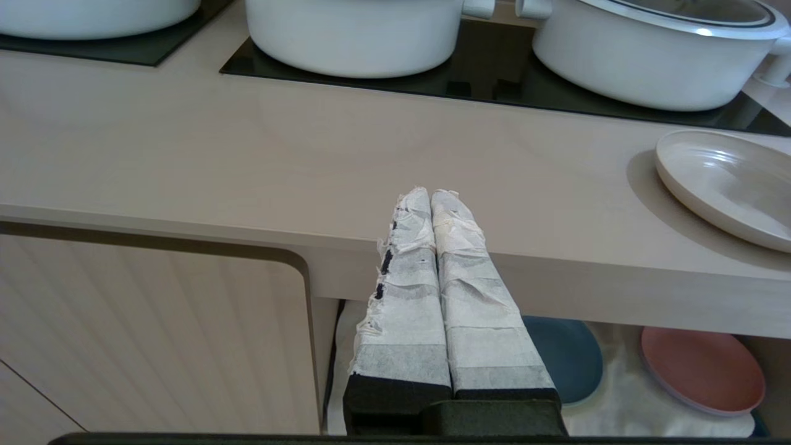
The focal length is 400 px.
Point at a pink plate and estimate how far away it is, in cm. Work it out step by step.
Pixel: (701, 370)
Opposite edges: (647, 367), (764, 378)
Size in the image = √((764 − 647)² + (378 − 367)²) = 118 px
Physical size ≈ 20.2 cm
Depth = focal length × physical size / size in the image = 400 × 20.2 / 118 = 68.5 cm
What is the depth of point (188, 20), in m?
0.64
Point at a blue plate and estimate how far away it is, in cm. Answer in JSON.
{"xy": [565, 358], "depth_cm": 74.4}
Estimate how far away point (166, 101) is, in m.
0.46
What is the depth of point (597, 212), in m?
0.39
